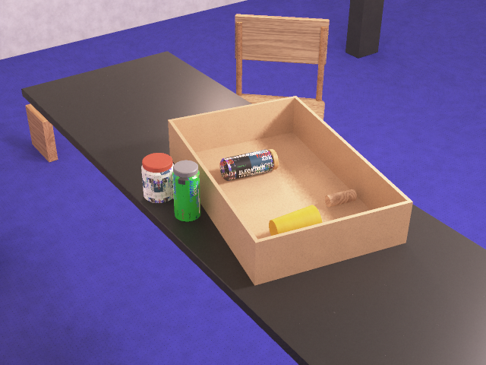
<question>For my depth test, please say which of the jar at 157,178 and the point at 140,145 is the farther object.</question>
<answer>The point at 140,145 is further.</answer>
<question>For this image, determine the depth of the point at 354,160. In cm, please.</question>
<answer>It's 182cm away.</answer>
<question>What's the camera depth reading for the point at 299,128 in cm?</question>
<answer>Depth: 209cm.</answer>
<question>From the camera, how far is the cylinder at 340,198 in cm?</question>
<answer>Roughly 180cm from the viewpoint.</answer>
